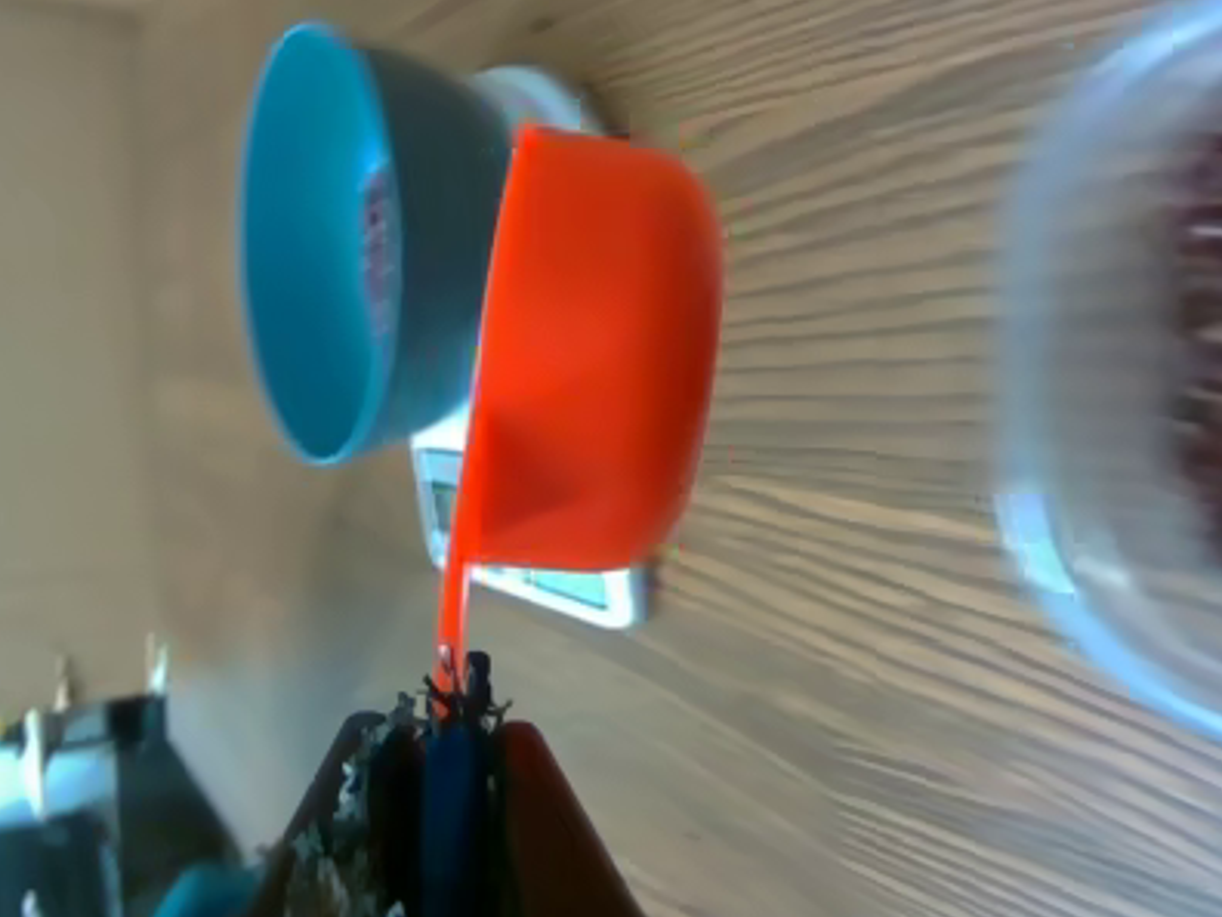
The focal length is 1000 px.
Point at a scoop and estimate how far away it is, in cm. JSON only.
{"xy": [600, 310], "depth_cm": 12.5}
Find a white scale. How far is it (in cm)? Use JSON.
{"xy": [600, 597], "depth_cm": 38.0}
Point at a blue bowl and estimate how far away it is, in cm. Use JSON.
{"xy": [328, 267], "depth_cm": 46.6}
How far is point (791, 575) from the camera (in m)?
0.317
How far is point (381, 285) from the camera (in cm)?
45.5
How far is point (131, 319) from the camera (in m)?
1.097
